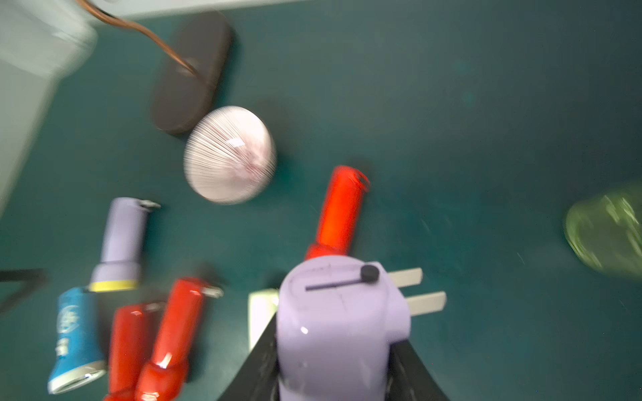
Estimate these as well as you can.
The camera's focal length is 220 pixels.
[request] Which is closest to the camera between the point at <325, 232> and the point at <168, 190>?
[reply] the point at <325, 232>
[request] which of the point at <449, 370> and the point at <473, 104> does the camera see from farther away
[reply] the point at <473, 104>
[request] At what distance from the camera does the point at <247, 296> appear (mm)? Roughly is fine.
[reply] 288mm
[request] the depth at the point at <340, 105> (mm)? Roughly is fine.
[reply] 318mm
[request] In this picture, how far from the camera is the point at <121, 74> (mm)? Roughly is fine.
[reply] 462mm
